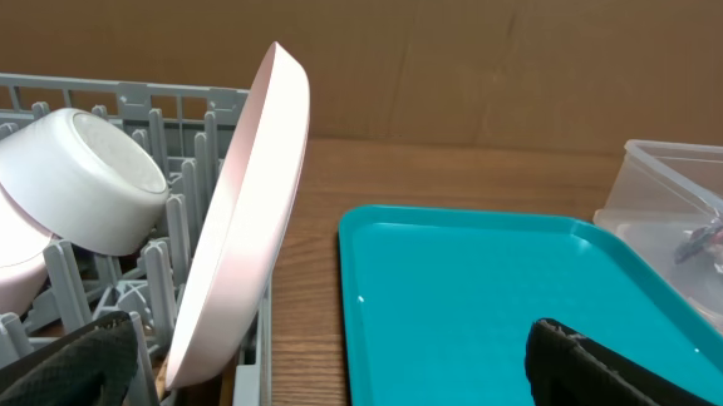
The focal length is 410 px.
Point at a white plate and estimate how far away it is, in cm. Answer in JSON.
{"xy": [259, 181], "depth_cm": 14.2}
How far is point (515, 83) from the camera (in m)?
0.605
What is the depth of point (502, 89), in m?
0.608
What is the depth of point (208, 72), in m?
0.555
